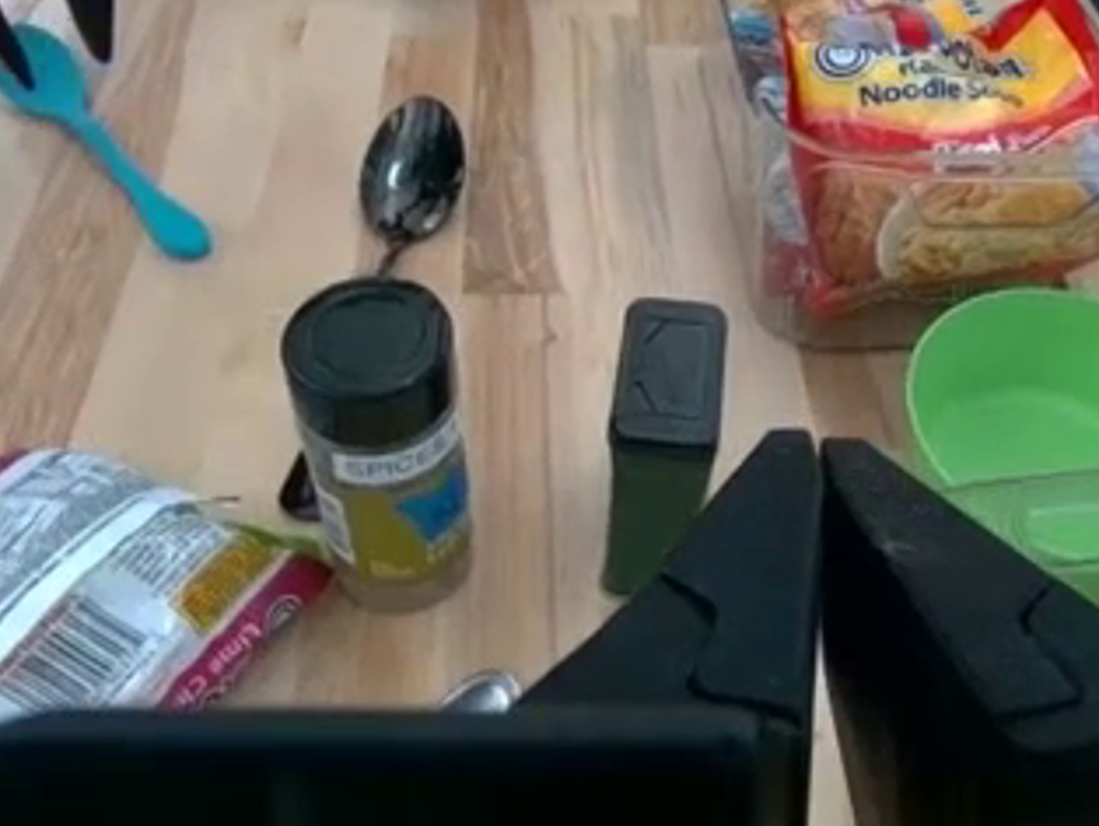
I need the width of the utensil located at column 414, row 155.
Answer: 4.0 centimetres
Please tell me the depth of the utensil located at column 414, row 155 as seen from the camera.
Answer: 48.0 centimetres
